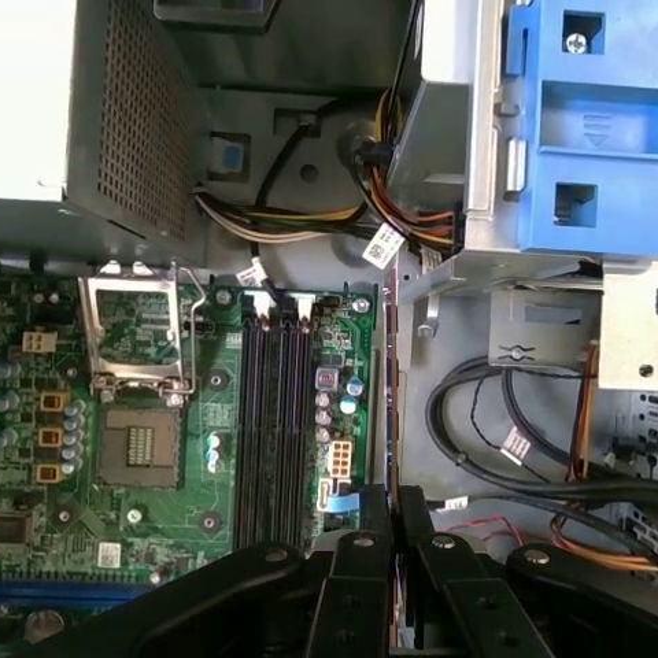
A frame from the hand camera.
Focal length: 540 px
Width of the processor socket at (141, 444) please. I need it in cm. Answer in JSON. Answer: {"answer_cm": 4}
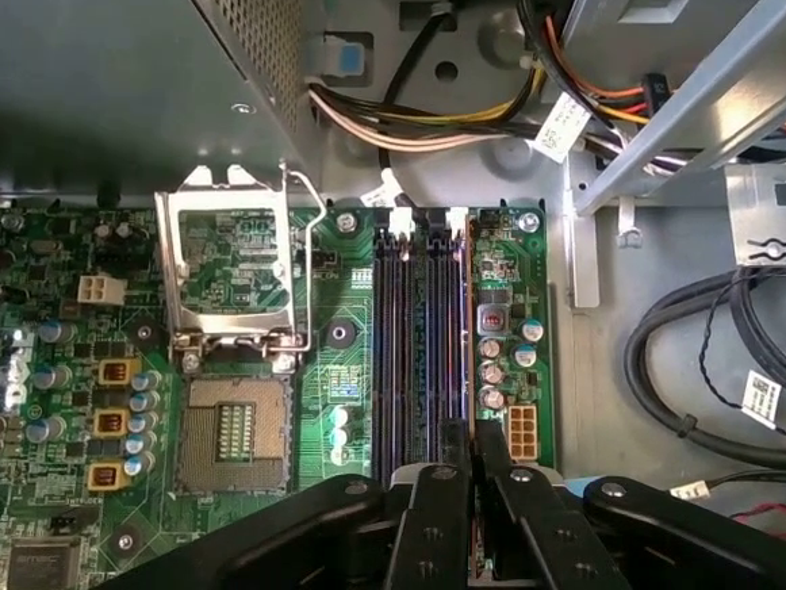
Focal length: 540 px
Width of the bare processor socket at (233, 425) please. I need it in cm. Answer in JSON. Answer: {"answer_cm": 4}
